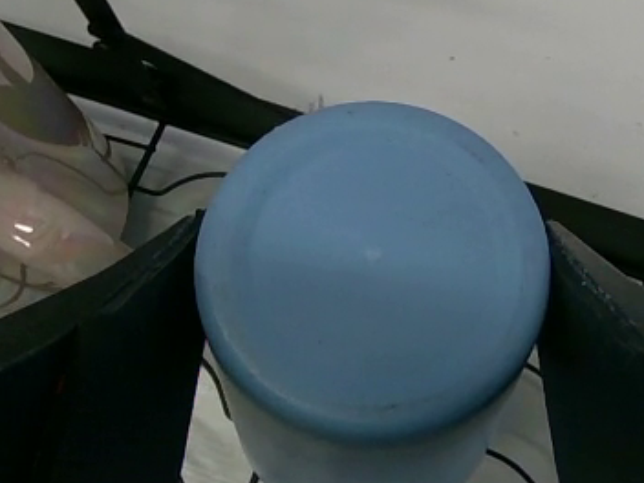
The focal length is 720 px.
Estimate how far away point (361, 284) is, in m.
0.117
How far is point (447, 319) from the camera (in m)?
0.114
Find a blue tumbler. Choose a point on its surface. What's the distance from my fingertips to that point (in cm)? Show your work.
Where the fingertips would meet: at (375, 234), depth ≈ 14.9 cm
Blue tumbler: at (372, 258), depth ≈ 11.9 cm
Forward = object depth − fingertip depth = 11.9 − 14.9 = -3.0 cm
Right of the fingertips ≈ 0.1 cm
Down from the fingertips ≈ 0.0 cm
Distance = √(forward² + right² + down²) = √((-3.0)² + 0.1² + 0.0²) = 3.0 cm
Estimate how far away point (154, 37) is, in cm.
35.2
